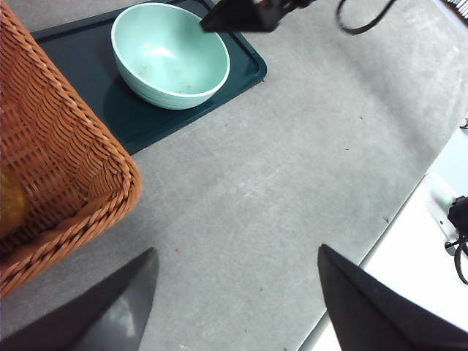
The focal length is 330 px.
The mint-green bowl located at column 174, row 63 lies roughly 33 centimetres from the fingertips.
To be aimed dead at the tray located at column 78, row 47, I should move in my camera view up.
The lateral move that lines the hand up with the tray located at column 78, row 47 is 17 centimetres to the left.
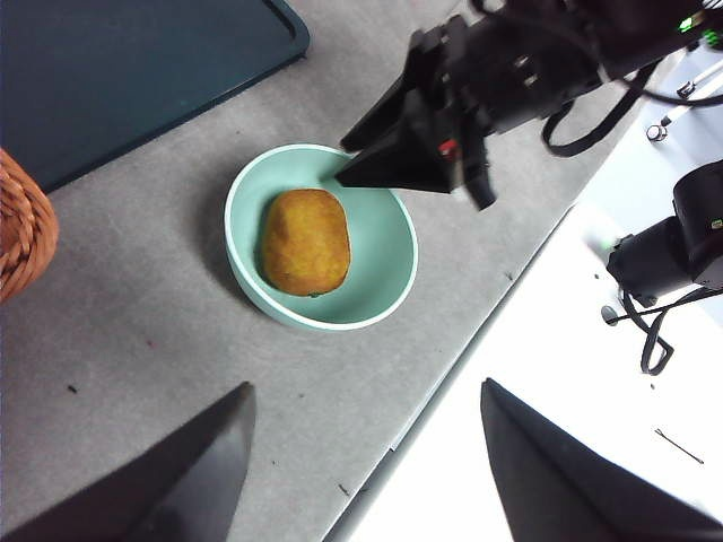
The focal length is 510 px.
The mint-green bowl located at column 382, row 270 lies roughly 22 centimetres from the fingertips.
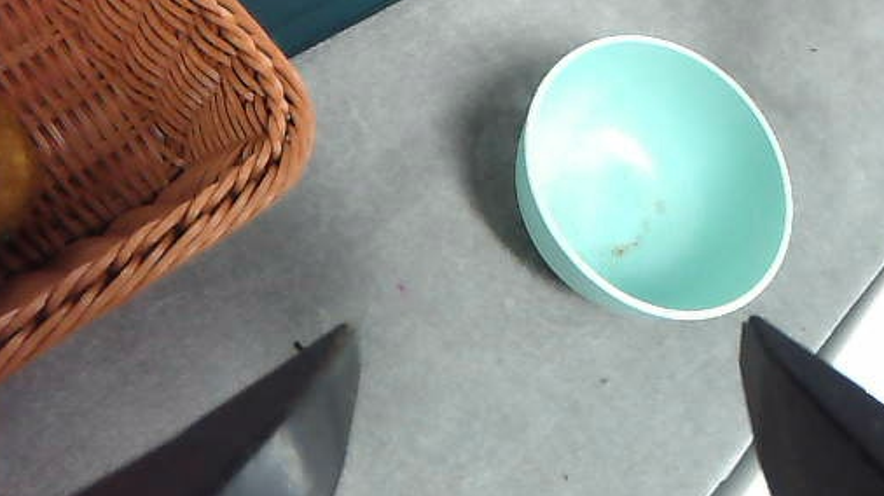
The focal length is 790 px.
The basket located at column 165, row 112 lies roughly 22 centimetres from the fingertips.
